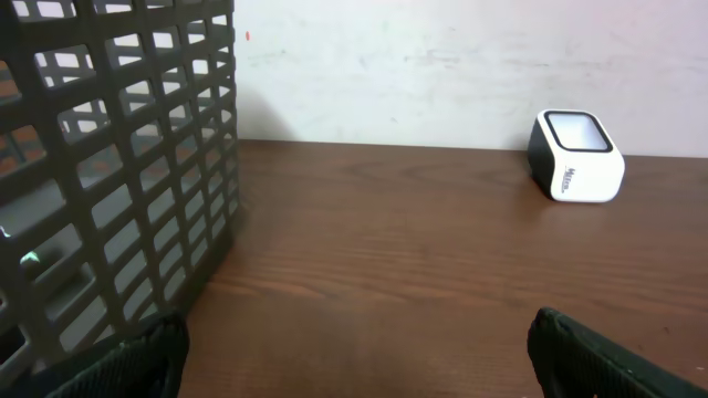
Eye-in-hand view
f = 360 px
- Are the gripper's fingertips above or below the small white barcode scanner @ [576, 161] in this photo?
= below
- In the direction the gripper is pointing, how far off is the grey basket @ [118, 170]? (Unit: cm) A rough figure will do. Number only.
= 10
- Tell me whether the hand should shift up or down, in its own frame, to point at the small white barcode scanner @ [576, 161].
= down
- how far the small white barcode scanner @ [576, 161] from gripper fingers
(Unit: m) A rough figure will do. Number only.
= 0.44
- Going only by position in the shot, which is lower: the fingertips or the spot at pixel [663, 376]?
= the spot at pixel [663, 376]
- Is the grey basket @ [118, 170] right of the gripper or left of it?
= left
